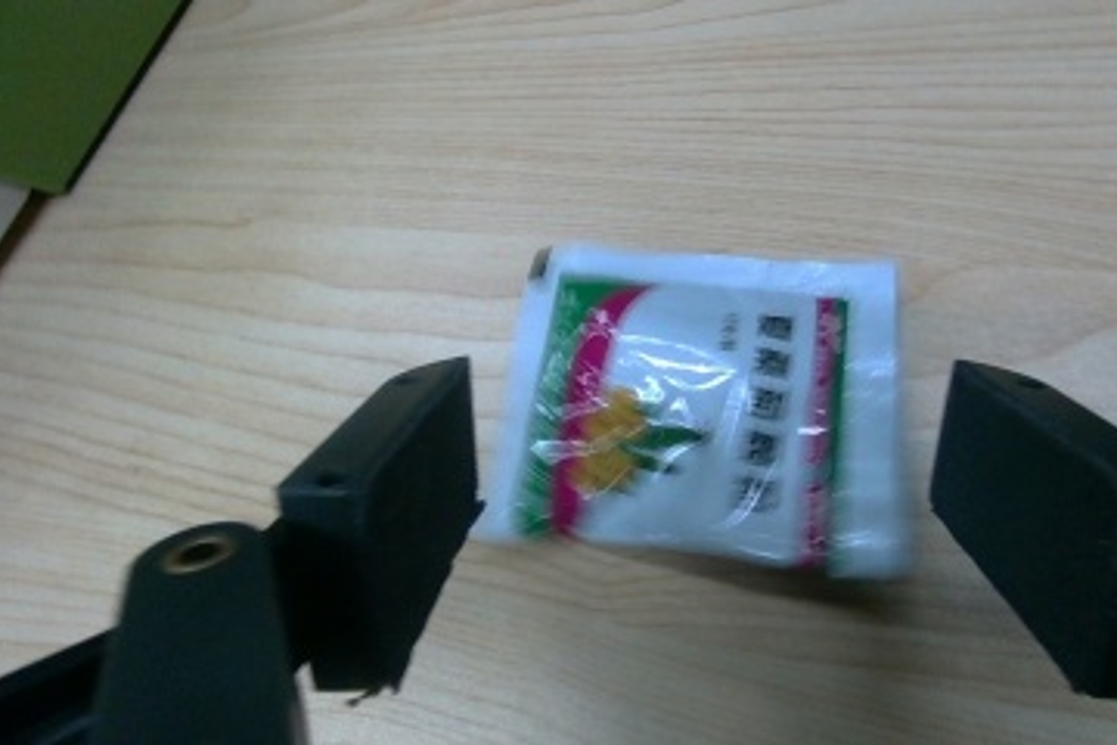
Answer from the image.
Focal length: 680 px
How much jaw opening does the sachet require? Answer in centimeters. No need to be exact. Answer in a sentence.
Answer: That'd be about 8 centimeters.
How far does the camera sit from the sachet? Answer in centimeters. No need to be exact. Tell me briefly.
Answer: Roughly 13 centimeters from the viewpoint.
